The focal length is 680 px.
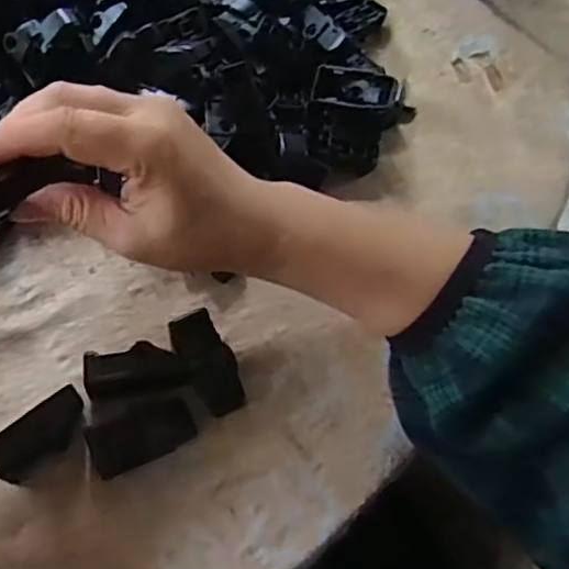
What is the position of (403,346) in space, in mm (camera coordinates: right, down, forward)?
(53, 27, 332)

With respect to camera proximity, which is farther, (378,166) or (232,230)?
(378,166)

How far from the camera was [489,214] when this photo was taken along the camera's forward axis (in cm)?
39.8

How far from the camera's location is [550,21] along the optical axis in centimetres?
47.0

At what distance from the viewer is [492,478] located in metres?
0.342

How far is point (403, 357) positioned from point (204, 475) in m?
0.107

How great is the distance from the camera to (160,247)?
27.5 centimetres

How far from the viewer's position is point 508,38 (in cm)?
45.8

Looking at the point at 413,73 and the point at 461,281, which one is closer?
the point at 461,281

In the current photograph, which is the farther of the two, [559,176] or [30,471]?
[559,176]

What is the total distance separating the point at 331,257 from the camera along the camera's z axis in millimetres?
307

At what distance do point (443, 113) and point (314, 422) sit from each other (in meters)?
0.209

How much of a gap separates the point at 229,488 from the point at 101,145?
17.0 cm

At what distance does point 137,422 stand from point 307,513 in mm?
86

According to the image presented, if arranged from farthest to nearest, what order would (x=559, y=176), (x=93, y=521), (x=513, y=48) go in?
(x=513, y=48) → (x=559, y=176) → (x=93, y=521)

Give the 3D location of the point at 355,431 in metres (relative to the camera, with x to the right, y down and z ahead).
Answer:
(0.032, 0.068, 0.342)

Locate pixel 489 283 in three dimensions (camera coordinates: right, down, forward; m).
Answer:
(0.085, -0.002, 0.310)

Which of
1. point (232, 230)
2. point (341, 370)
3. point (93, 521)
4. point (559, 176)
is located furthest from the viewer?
point (559, 176)

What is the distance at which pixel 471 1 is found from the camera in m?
0.467

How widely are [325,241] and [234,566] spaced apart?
146mm

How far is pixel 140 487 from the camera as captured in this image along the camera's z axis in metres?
0.325

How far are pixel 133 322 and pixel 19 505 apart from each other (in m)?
0.102

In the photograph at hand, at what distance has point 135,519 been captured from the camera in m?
0.320
